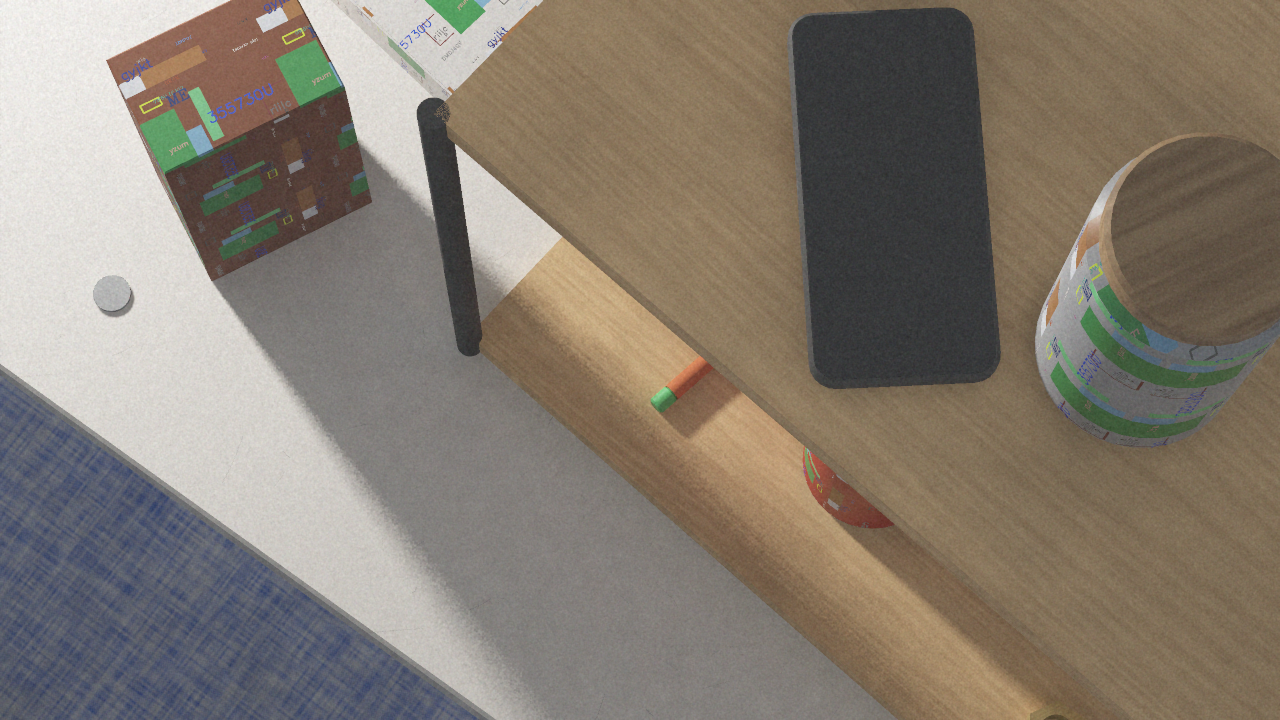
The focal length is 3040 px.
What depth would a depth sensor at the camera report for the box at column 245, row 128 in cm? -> 133.9 centimeters
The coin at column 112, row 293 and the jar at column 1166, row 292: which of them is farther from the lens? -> the coin
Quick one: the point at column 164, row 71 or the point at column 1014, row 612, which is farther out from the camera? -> the point at column 164, row 71
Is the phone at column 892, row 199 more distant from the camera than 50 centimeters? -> yes
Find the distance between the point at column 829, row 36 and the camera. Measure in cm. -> 116.7 centimeters
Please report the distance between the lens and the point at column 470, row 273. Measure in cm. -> 136.2 centimeters
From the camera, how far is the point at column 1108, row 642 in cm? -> 111.5 centimeters
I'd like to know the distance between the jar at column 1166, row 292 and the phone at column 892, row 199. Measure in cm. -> 17.9 centimeters
